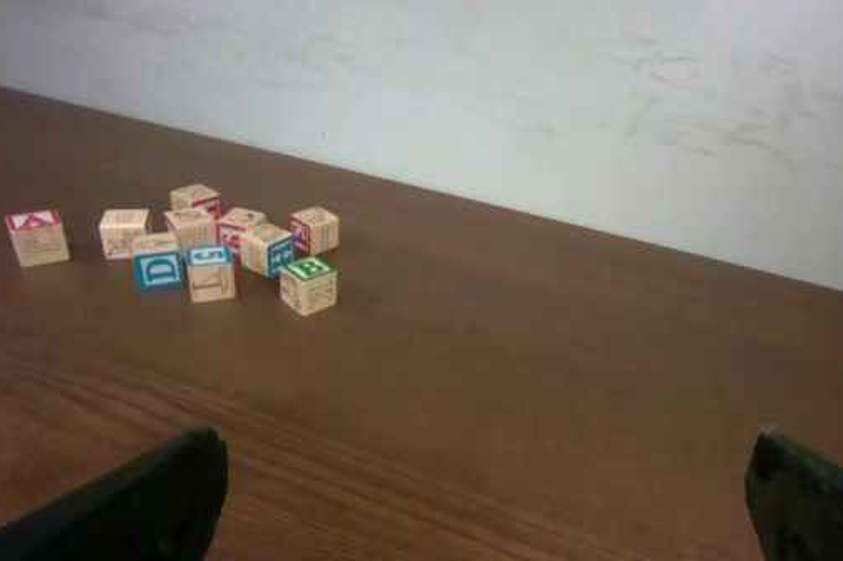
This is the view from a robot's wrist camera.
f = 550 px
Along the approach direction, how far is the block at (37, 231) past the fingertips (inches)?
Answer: About 11.6 inches, forward only.
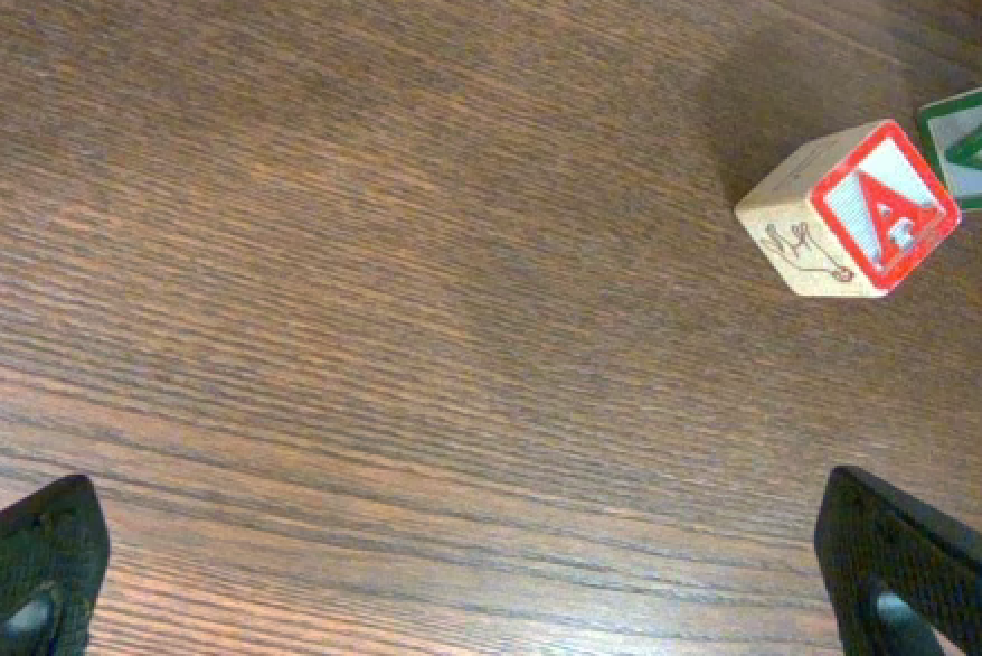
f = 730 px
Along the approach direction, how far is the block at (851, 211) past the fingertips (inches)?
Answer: About 3.1 inches, forward only.
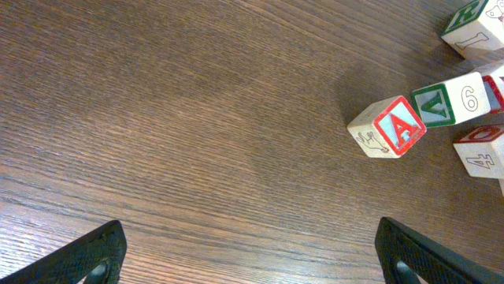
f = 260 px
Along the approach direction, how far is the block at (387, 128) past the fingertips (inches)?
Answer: About 3.1 inches, forward only.
